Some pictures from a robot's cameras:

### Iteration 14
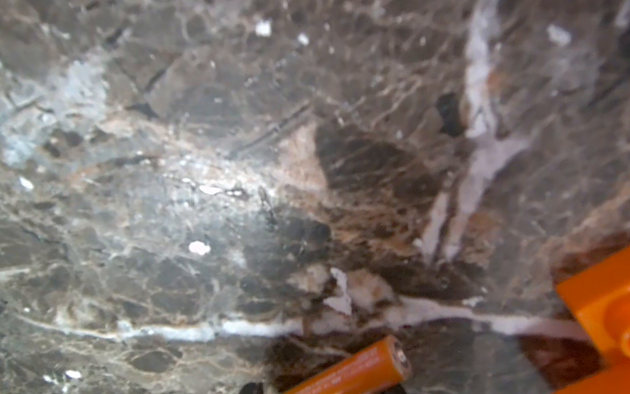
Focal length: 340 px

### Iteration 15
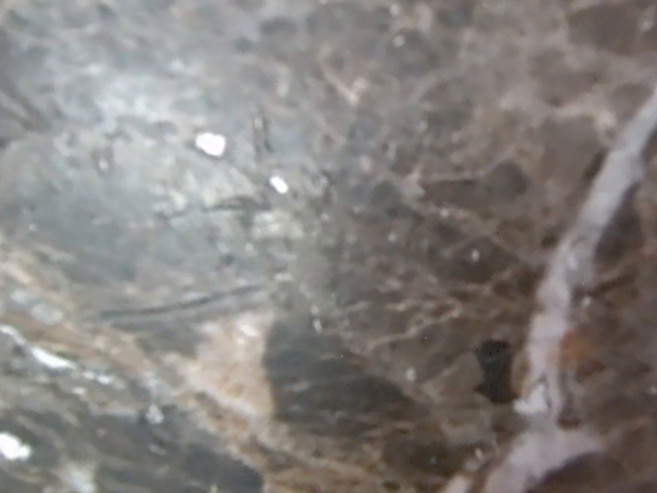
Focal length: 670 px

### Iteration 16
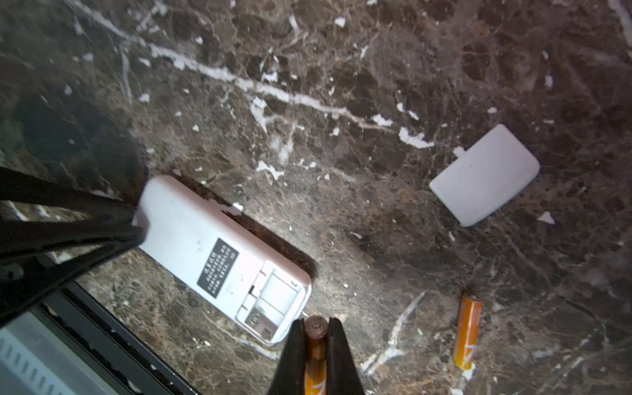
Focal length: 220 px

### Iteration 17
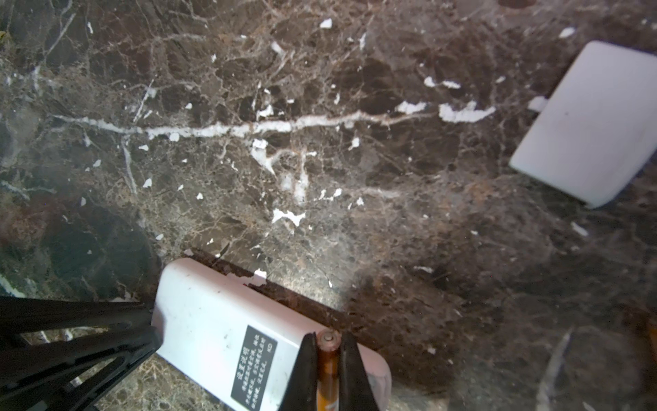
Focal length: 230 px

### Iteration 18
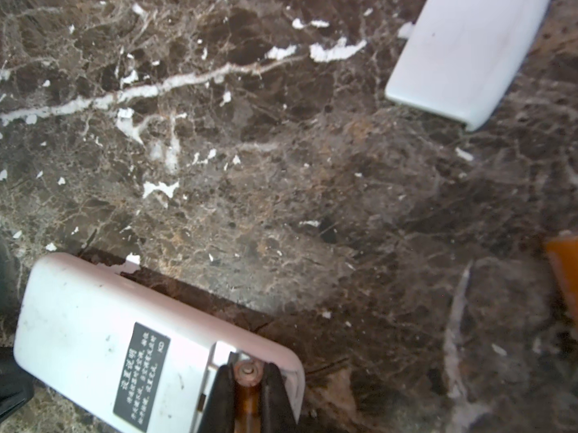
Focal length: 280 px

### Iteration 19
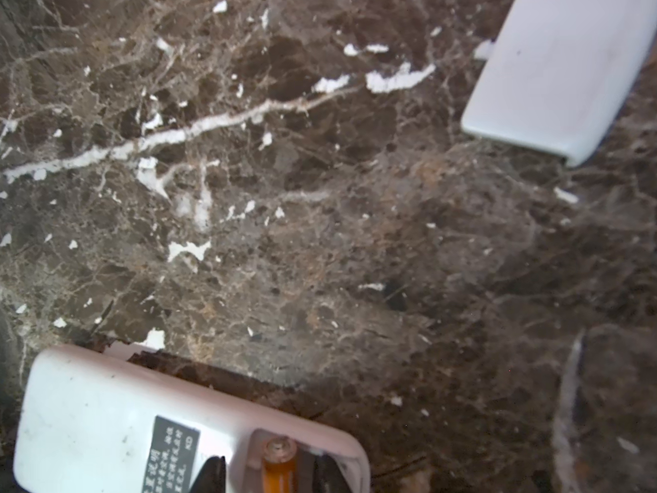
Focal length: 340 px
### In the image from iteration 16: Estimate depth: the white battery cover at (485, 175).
The depth at the white battery cover at (485, 175) is 12.5 centimeters.

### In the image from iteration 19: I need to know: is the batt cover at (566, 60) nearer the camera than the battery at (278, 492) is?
no

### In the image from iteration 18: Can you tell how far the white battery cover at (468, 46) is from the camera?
The white battery cover at (468, 46) lies at roughly 10.5 centimeters from the camera.

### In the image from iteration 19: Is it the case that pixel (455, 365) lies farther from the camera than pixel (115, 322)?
no

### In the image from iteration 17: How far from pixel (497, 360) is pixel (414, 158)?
Pixel (497, 360) lies at a distance from pixel (414, 158) of about 8.7 centimeters.

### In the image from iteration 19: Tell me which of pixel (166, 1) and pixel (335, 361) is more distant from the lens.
In terms of distance to the camera, between pixel (166, 1) and pixel (335, 361) the larger belongs to pixel (166, 1).

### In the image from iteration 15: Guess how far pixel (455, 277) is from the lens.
The estimated depth of pixel (455, 277) from the camera is 7.6 centimeters.

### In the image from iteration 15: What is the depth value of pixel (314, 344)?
Pixel (314, 344) has a depth from the camera of 8.4 centimeters.

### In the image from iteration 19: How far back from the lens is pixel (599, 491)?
The camera sees pixel (599, 491) at a depth of 9.8 centimeters.

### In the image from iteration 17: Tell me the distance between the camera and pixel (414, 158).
The distance from the camera to pixel (414, 158) comes out to 10.5 centimeters.

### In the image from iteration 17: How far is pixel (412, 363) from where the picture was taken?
The distance between the lens and pixel (412, 363) is 10.6 centimeters.

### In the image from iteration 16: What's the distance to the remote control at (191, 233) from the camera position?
From where the picture was taken, the remote control at (191, 233) is about 14.8 centimeters away.

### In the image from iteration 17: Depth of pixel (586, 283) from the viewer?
Pixel (586, 283) lies at roughly 8.7 centimeters from the camera.

